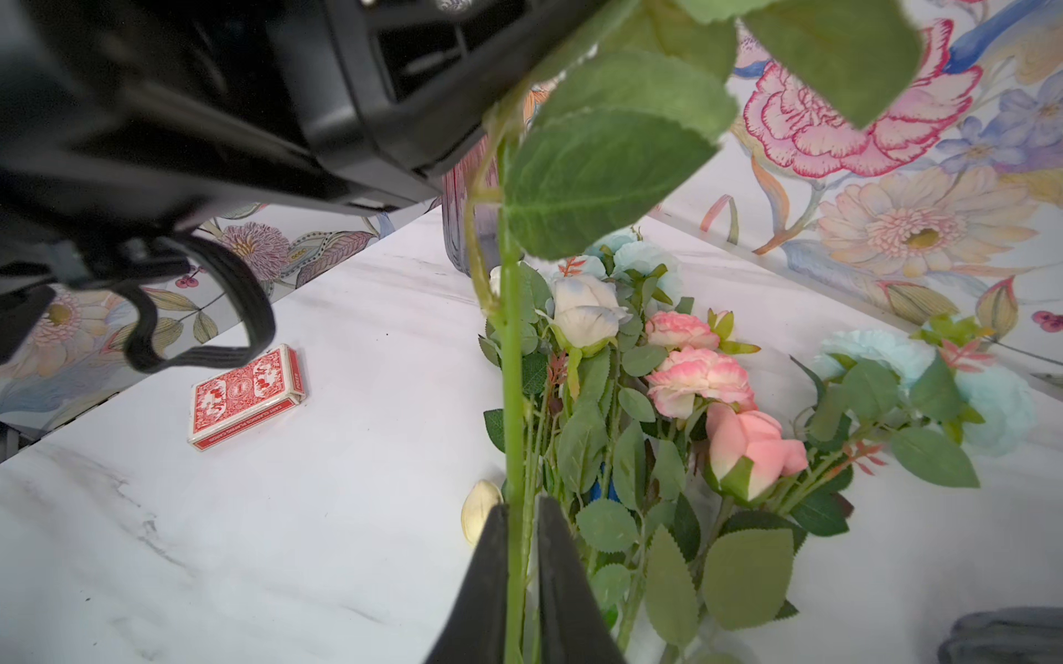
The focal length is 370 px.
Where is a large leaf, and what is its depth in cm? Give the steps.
Location: (751, 556)
Edge pixels: (702, 579), (789, 579)
Apparent size = 789 - 702 = 87 px
Actual size ≈ 5.2 cm
Depth = focal length × actual size / apparent size = 370 × 5.2 / 87 = 22.1 cm
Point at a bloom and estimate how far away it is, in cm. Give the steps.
Location: (924, 222)
Edge pixels: (917, 173), (938, 270)
Apparent size = √((938 - 917)² + (270 - 173)²) = 99 px
Actual size ≈ 8.9 cm
Depth = focal length × actual size / apparent size = 370 × 8.9 / 99 = 33.3 cm
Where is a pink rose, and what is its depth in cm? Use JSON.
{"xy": [692, 372], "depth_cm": 26.8}
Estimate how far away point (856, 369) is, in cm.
27.9
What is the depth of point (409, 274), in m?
0.479
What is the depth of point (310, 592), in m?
0.267
